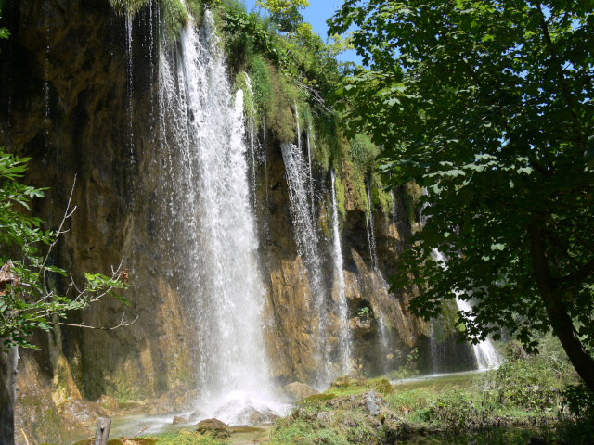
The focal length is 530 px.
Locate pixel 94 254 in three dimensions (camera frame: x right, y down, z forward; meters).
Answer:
(-4.43, 0.70, 11.59)

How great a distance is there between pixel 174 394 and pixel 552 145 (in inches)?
398

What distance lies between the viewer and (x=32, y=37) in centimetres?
904

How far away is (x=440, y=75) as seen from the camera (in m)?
6.04

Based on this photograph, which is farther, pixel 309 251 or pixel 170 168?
pixel 309 251

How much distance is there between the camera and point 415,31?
252 inches

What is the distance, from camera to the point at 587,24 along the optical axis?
5086 millimetres

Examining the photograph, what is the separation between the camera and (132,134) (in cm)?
1244

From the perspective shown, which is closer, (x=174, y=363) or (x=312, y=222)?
(x=174, y=363)

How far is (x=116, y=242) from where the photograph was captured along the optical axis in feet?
39.3

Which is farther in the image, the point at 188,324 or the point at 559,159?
the point at 188,324

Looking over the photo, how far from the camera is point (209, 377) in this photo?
1272cm

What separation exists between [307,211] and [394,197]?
184 inches

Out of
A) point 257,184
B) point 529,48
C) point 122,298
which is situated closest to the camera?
point 122,298

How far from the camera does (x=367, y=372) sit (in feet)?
55.3

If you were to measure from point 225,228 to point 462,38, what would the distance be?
9.13 metres

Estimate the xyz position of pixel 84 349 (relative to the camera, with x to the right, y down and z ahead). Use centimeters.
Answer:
(-449, 268, 1122)

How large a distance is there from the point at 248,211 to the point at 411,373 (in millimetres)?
8205

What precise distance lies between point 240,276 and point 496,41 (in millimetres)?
9716

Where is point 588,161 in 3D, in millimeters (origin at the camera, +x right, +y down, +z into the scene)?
(1713, -357, 3113)

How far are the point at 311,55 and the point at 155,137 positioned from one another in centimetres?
772

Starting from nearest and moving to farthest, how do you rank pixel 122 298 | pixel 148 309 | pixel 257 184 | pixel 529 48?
pixel 122 298, pixel 529 48, pixel 148 309, pixel 257 184

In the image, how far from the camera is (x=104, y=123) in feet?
39.2
